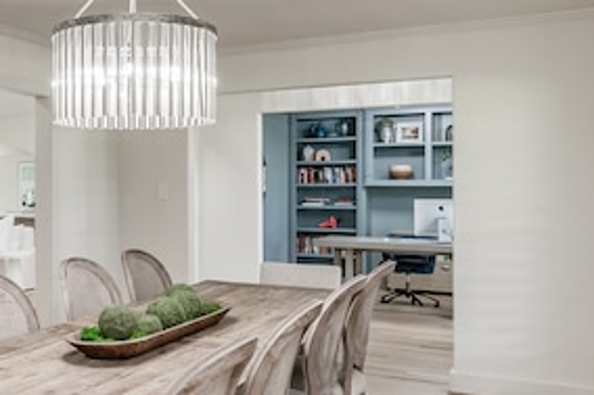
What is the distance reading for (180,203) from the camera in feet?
17.9

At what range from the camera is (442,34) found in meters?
4.85

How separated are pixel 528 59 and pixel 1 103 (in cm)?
706

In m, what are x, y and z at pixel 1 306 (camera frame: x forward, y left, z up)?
(2.68, 1.20, -0.44)

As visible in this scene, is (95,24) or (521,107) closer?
(95,24)

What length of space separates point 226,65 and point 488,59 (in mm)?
1797

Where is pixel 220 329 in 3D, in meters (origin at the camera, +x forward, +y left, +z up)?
(2.87, 0.32, -0.55)

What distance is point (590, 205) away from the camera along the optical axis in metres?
4.60

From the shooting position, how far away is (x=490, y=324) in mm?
4782

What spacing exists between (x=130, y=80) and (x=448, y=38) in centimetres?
288

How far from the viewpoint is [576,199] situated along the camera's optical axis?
4.63 m

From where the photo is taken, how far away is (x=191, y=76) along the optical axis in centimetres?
263

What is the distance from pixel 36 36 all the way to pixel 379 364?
3.50 metres

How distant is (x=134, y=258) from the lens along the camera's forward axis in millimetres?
4213

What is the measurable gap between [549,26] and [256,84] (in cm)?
190

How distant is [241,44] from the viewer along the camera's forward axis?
5.13 metres

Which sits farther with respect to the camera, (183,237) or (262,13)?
(183,237)

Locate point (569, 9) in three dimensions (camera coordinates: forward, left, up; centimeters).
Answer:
(453, -154, 108)

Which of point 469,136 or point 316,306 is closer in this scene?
point 316,306

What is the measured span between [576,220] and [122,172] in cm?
325

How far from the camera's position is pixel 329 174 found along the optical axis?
941 centimetres

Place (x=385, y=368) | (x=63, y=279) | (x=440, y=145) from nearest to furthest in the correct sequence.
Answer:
(x=63, y=279)
(x=385, y=368)
(x=440, y=145)

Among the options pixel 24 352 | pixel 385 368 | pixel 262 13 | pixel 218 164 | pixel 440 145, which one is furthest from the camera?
pixel 440 145
